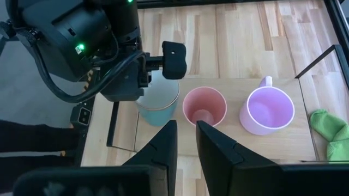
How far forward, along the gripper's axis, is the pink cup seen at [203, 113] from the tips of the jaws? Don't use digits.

eleven inches

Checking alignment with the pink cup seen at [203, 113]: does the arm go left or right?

right

